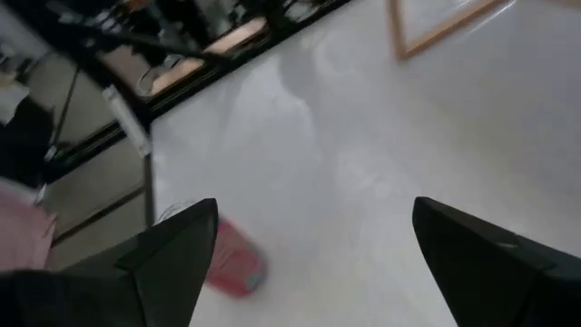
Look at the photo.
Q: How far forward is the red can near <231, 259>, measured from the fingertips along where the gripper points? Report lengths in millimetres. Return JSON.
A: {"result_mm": 136}
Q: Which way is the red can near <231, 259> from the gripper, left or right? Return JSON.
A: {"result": "left"}
